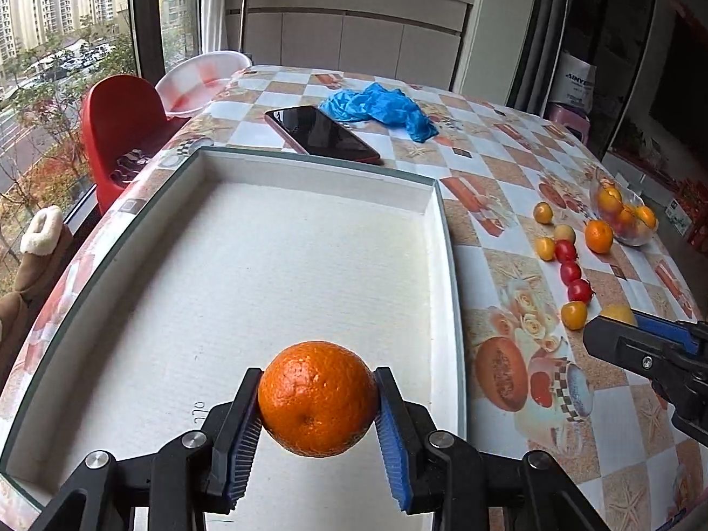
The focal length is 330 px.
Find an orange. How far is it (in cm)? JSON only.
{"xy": [318, 398], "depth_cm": 9.1}
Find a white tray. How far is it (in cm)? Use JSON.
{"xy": [445, 268], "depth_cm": 19.6}
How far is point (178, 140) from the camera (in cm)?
33.2
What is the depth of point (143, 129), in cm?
80.4
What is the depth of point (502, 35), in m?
1.008
